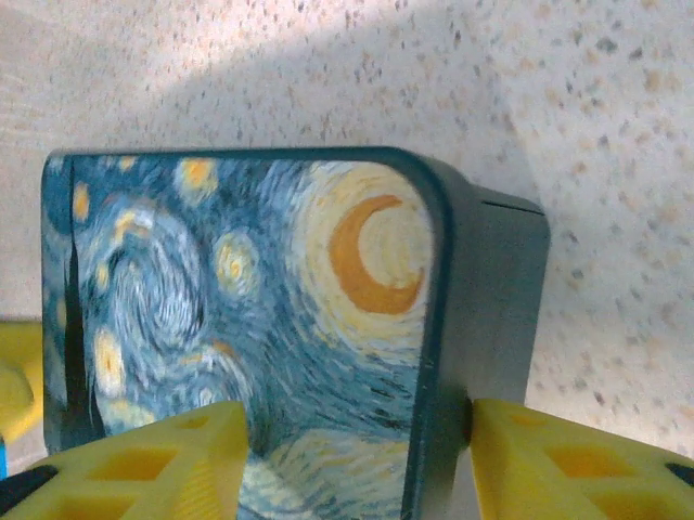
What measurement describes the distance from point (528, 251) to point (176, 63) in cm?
22.2

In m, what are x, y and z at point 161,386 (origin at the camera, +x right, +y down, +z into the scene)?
(-0.053, 0.034, 0.118)

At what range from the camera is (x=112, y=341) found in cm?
13.5

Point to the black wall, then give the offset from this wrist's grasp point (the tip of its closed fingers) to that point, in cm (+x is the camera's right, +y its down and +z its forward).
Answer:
(487,303), offset (2.6, -2.7, -0.9)

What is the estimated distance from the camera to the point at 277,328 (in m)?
0.09

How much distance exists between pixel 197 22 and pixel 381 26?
121 mm

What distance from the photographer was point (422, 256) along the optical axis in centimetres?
6.7

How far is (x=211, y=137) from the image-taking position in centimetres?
22.0

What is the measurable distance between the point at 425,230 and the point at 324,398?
0.04 meters

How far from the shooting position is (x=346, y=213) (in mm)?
74

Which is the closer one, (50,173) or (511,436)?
(511,436)

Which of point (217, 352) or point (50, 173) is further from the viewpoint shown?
point (50, 173)

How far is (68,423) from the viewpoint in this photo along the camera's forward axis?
0.16m

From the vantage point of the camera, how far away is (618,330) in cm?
11.4

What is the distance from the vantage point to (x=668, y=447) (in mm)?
109

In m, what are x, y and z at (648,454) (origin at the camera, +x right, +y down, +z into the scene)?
(0.047, 0.030, 0.065)

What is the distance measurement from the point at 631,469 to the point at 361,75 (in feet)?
0.48

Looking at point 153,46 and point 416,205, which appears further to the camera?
point 153,46
